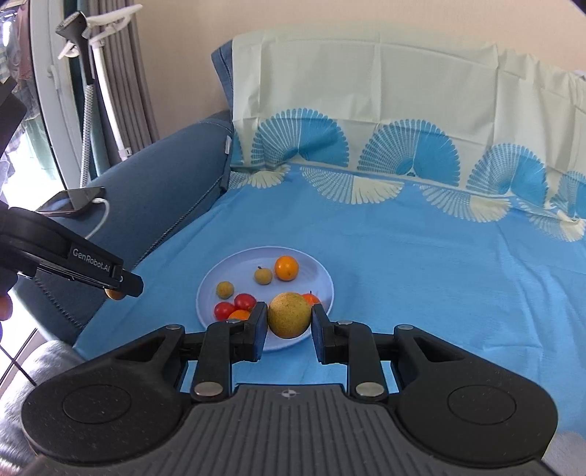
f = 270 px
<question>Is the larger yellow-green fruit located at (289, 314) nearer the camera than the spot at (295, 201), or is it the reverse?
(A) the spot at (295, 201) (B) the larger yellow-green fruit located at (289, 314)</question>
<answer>(B) the larger yellow-green fruit located at (289, 314)</answer>
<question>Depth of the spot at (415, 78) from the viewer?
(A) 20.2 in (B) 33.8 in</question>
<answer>(A) 20.2 in</answer>
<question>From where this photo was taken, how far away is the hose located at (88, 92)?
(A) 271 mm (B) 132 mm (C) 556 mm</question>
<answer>(C) 556 mm</answer>
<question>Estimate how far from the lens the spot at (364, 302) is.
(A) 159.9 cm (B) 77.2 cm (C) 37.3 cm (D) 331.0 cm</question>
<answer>(C) 37.3 cm</answer>
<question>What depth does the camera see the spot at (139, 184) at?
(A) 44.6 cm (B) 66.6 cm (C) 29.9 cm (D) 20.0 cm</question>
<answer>(A) 44.6 cm</answer>
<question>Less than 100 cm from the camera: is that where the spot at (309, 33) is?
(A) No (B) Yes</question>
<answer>(B) Yes</answer>
